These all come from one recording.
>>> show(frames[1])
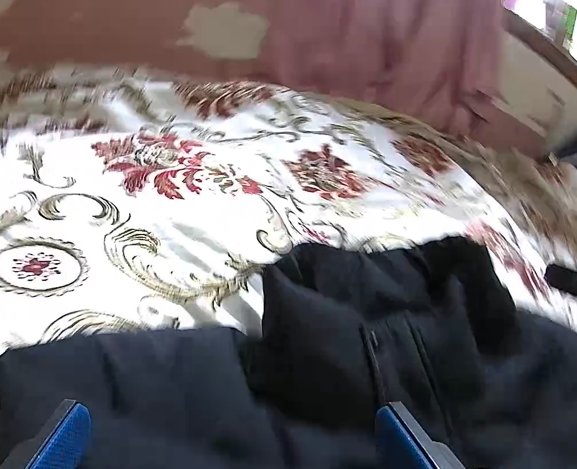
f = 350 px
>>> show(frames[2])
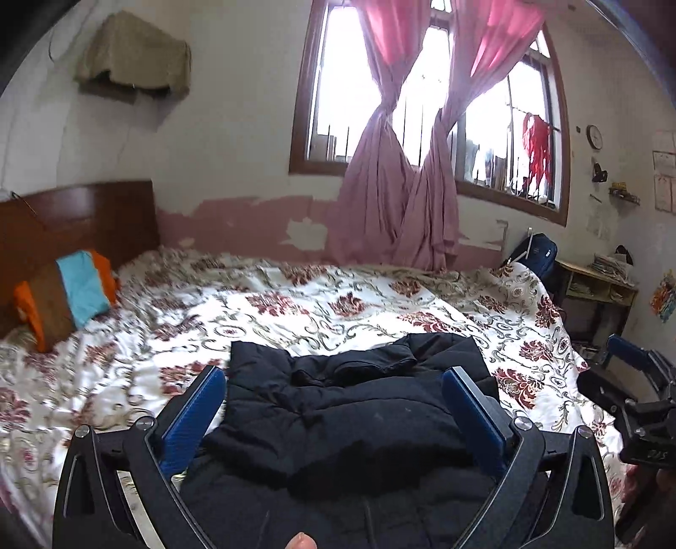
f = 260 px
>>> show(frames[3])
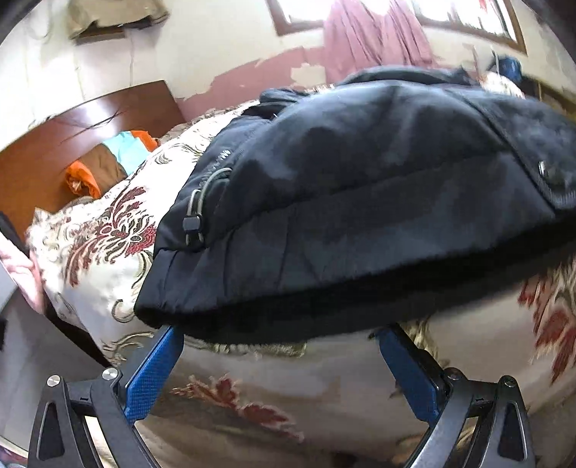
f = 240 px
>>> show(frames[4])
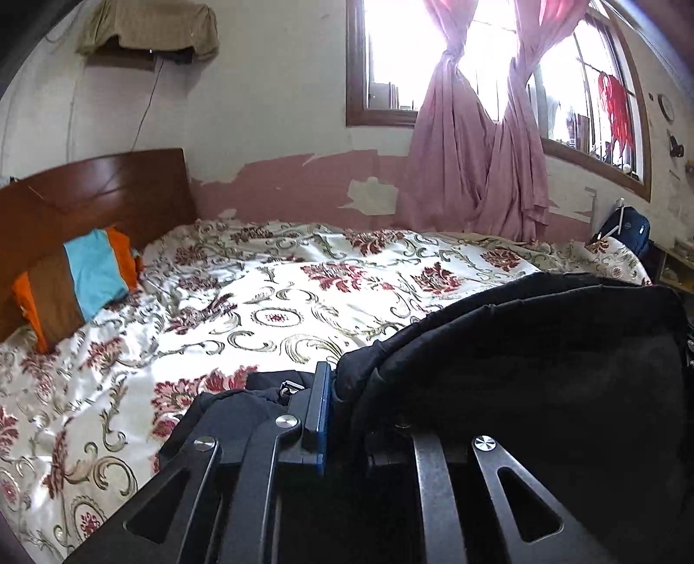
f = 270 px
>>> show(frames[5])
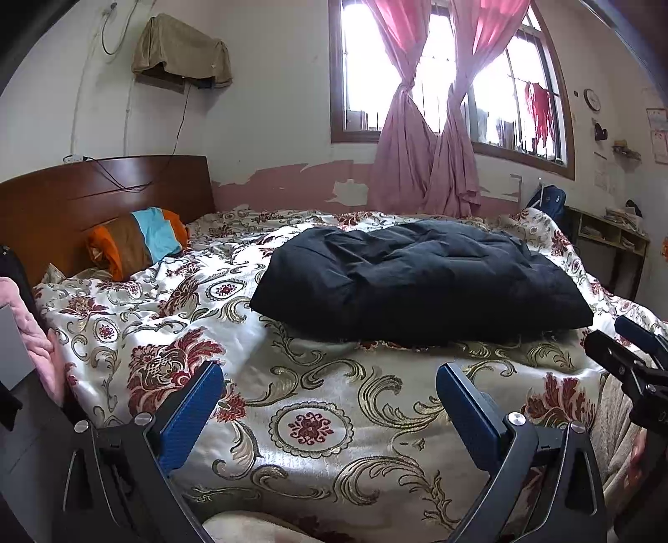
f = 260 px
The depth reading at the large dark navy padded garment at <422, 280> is 30.6 centimetres.
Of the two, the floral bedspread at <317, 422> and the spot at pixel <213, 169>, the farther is the spot at pixel <213, 169>.
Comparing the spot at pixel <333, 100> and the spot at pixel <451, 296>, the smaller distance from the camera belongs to the spot at pixel <451, 296>.
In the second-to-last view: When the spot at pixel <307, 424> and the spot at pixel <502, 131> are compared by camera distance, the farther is the spot at pixel <502, 131>.
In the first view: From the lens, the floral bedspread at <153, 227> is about 28.3 centimetres away.
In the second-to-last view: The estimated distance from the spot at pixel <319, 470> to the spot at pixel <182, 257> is 108.8 centimetres.
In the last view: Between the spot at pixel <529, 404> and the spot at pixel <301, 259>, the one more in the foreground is the spot at pixel <529, 404>.
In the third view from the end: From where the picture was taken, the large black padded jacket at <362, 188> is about 8.7 centimetres away.
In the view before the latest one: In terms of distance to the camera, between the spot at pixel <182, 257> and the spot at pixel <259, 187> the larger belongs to the spot at pixel <259, 187>.
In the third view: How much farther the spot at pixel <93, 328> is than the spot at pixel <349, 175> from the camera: 6.7 centimetres.
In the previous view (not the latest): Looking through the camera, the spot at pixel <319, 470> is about 6.4 centimetres away.
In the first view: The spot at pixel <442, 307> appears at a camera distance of 25.8 centimetres.
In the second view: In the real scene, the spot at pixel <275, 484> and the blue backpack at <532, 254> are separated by 153.4 centimetres, point to point.
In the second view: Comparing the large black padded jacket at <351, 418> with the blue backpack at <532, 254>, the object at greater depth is the blue backpack.
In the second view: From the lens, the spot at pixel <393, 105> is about 109.5 centimetres away.
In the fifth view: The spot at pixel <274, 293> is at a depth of 32.5 centimetres.
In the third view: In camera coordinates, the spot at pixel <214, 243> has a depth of 11.0 centimetres.
